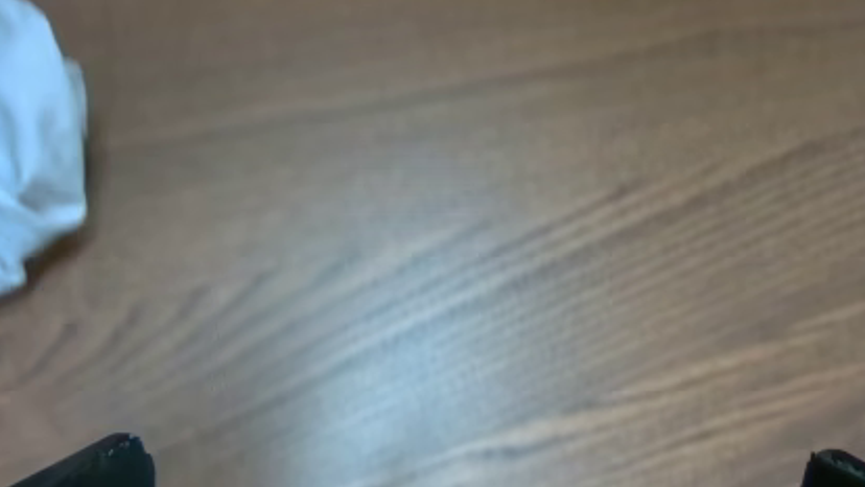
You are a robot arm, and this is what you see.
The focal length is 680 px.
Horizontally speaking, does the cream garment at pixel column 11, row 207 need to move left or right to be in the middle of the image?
right
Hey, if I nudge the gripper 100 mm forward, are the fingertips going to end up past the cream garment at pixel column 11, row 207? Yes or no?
No
